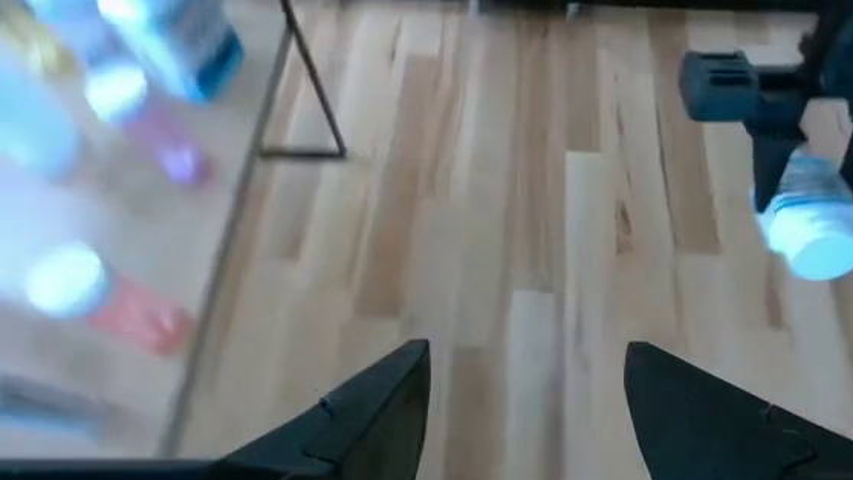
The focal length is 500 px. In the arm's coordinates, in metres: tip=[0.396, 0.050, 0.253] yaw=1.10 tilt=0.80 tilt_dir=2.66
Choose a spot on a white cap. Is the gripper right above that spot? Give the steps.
White cap: pixel (66, 283)
Spot straight below the gripper: (508, 470)
Offset right in the image ≈ -0.168 m
Offset up in the image ≈ 0.048 m
Image right, in the arm's axes = (cos(yaw), sin(yaw)) = (cos(1.10), sin(1.10)) = (0.454, 0.891)
Image up, in the arm's axes = (-sin(yaw), cos(yaw)) = (-0.891, 0.454)
Move = offset right × image right + offset up × image up = -0.168 × (0.454, 0.891) + 0.048 × (-0.891, 0.454) = (-0.119, -0.128) m
New position = tip + move = (0.396, 0.050) + (-0.119, -0.128) = (0.277, -0.078) m
Length of the move = √((-0.119)² + (-0.128)²) = 0.175 m
Lined up (within 0.02 m)? 0.175 ≥ 0.02, so no
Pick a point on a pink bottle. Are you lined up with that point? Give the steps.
Pink bottle: pixel (127, 106)
Spot straight below the gripper: (508, 470)
Offset right in the image ≈ -0.173 m
Offset up in the image ≈ 0.135 m
Image right, in the arm's axes = (cos(yaw), sin(yaw)) = (cos(1.10), sin(1.10)) = (0.454, 0.891)
Image up, in the arm's axes = (-sin(yaw), cos(yaw)) = (-0.891, 0.454)
Move = offset right × image right + offset up × image up = -0.173 × (0.454, 0.891) + 0.135 × (-0.891, 0.454) = (-0.199, -0.093) m
New position = tip + move = (0.396, 0.050) + (-0.199, -0.093) = (0.197, -0.043) m
Length of the move = √((-0.199)² + (-0.093)²) = 0.220 m
Lined up (within 0.02 m)? 0.220 ≥ 0.02, so no
